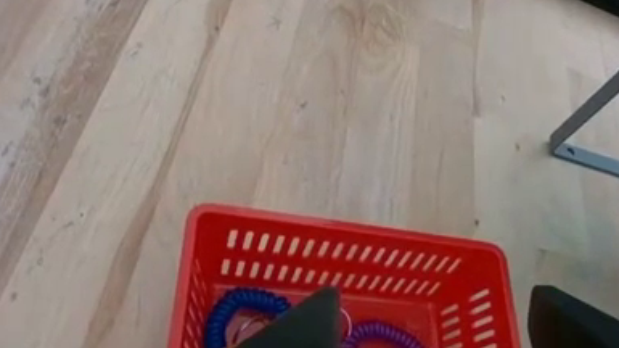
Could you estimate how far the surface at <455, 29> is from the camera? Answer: approx. 43.1cm
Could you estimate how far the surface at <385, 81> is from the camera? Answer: approx. 37.6cm
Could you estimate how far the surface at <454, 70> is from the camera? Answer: approx. 40.4cm
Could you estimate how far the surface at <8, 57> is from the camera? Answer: approx. 31.0cm
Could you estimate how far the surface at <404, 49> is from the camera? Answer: approx. 40.1cm
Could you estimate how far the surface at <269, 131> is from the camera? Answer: approx. 32.7cm
